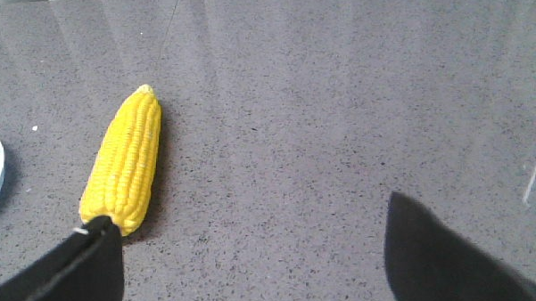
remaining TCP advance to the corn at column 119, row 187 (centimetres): 19
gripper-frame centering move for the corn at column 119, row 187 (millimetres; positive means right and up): -101, -90
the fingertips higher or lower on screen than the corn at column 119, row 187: lower
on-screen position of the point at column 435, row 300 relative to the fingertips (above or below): below
